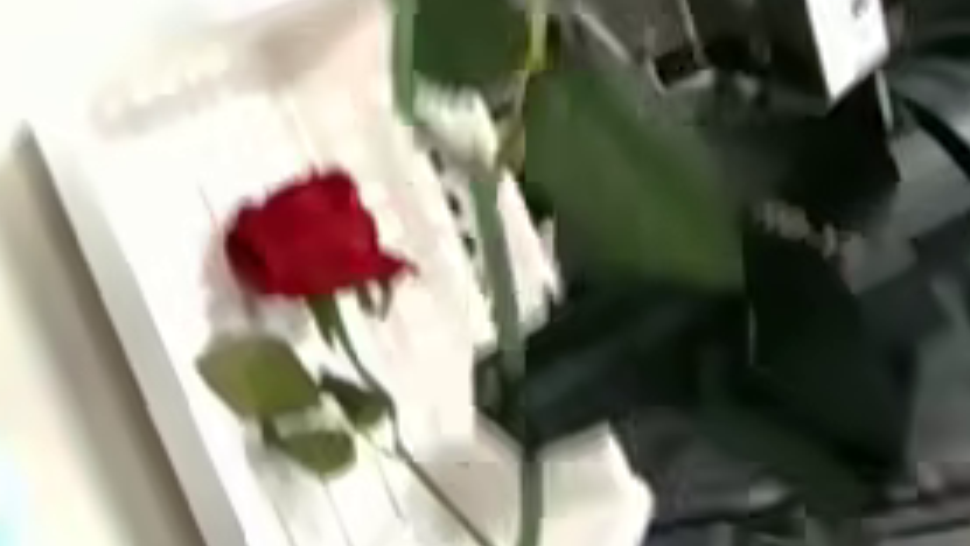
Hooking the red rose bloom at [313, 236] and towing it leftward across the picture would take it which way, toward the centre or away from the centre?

Away from the centre

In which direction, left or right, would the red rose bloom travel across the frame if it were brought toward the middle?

Right

